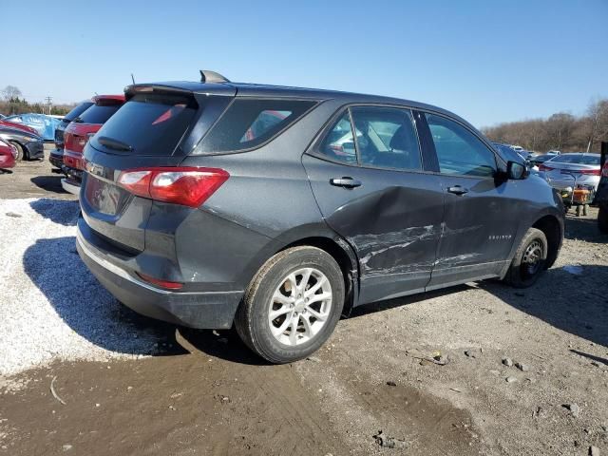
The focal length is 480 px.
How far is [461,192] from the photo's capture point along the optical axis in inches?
163

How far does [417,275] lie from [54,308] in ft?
9.66

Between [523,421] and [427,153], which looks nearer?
[523,421]

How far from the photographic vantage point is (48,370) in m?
3.07

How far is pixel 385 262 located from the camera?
3.69m

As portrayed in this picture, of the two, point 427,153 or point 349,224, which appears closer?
point 349,224

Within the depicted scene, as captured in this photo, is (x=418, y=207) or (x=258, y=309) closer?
(x=258, y=309)

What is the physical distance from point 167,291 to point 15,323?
1547mm

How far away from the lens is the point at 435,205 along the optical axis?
3.91 metres

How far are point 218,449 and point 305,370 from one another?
98 cm

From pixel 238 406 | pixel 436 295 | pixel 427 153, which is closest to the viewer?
pixel 238 406

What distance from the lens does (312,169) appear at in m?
3.20

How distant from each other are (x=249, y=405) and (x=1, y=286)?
104 inches

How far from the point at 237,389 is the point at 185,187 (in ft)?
4.27

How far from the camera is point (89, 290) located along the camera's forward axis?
164 inches

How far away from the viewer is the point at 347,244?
11.2ft

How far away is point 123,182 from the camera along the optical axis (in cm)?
291

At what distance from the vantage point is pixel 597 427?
2.90 metres

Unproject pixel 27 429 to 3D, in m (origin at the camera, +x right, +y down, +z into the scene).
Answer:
(-1.44, 1.05, 2.49)

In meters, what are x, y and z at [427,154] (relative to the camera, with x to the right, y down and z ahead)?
(1.03, -0.62, 4.00)

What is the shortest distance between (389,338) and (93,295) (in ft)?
8.27

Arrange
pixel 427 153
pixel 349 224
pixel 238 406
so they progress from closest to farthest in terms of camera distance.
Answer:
pixel 238 406, pixel 349 224, pixel 427 153

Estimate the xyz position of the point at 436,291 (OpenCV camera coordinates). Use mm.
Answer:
(1417, 676, 5113)
